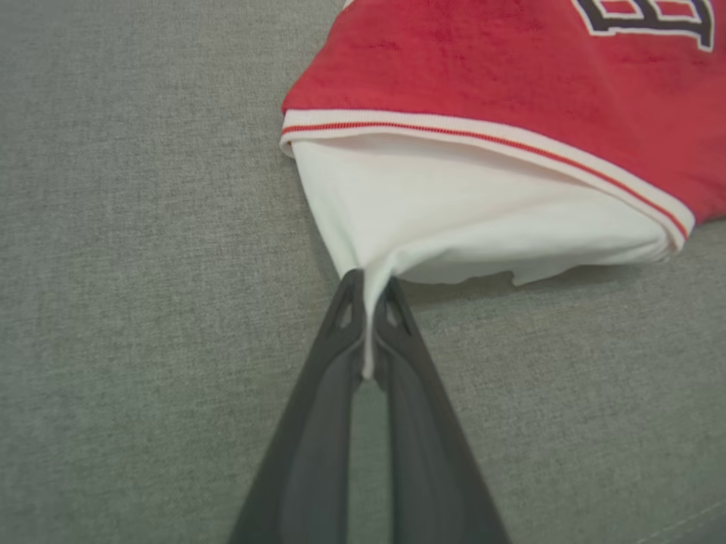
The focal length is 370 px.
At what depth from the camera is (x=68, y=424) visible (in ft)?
0.335

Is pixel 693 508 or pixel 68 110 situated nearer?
pixel 693 508

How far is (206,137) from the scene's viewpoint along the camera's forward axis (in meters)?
0.145

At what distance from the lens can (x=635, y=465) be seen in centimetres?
12.4

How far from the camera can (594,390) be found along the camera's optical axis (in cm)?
13.0

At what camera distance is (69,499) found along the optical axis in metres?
0.097

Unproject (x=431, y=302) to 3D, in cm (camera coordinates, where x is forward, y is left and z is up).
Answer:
(13.1, -2.4, -1.1)

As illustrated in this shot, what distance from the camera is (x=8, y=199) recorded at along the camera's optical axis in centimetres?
12.3

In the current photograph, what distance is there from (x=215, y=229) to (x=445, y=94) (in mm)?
102

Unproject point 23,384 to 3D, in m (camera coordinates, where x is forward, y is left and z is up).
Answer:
(0.103, 0.099, -0.033)

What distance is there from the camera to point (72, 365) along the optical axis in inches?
4.22

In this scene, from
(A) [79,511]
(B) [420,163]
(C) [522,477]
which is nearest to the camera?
(A) [79,511]

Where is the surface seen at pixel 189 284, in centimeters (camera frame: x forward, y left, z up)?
(12.1, 5.8, -0.4)

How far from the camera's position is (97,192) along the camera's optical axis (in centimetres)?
12.9

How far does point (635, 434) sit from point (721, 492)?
1.47 inches

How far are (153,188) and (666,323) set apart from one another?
20.4cm

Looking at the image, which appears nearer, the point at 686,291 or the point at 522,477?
the point at 522,477

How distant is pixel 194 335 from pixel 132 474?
0.135ft

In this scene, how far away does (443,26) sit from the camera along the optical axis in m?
0.144

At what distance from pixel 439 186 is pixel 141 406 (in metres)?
0.120

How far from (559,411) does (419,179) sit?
94 mm

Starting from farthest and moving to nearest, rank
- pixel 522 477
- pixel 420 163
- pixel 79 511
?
pixel 420 163 → pixel 522 477 → pixel 79 511

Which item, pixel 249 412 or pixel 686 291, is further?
pixel 686 291
